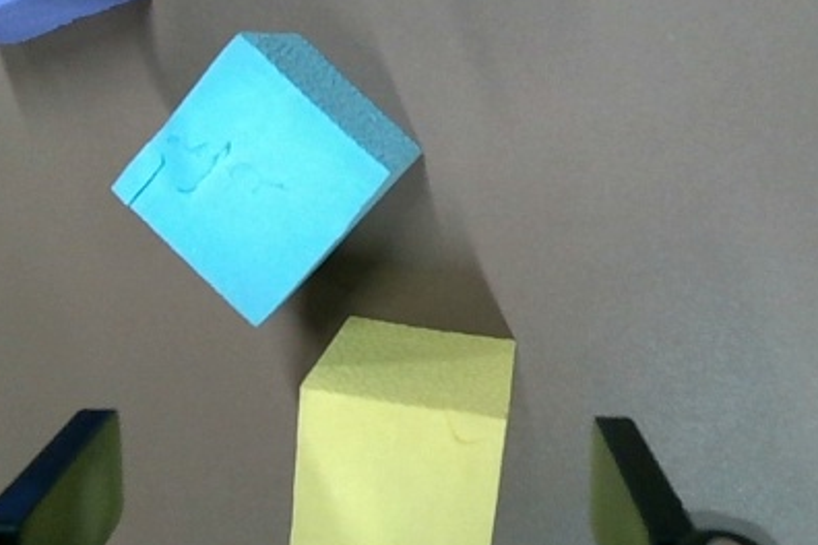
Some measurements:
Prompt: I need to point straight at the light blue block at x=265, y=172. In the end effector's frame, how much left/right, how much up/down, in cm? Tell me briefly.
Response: It's 3 cm left and 5 cm up.

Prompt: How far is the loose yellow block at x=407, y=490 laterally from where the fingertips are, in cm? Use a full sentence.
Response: The lateral shift required before the jaws line up with the loose yellow block at x=407, y=490 is 1 cm right.

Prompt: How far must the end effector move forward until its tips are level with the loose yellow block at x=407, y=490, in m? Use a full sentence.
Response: Moving straight along its axis, the tool tip reaches the level of the loose yellow block at x=407, y=490 after 0.06 m.

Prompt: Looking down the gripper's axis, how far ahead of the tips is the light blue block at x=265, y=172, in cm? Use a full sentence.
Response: Along the tool axis, the light blue block at x=265, y=172 sits beyond the tool tip by 7 cm.

